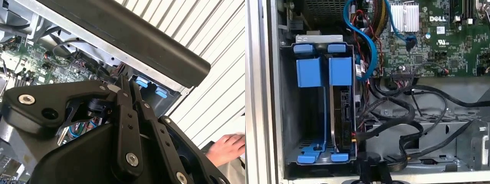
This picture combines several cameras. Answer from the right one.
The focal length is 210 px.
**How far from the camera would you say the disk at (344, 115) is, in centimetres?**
Approximately 20.7 centimetres.

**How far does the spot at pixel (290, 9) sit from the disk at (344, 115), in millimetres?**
roughly 122 millimetres

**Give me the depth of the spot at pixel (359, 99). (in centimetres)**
About 26.4 centimetres.

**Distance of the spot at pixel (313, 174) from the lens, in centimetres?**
Estimated at 19.2 centimetres.

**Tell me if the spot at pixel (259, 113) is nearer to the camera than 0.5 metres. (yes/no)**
Yes

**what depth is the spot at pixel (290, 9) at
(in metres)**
Estimated at 0.218 metres.

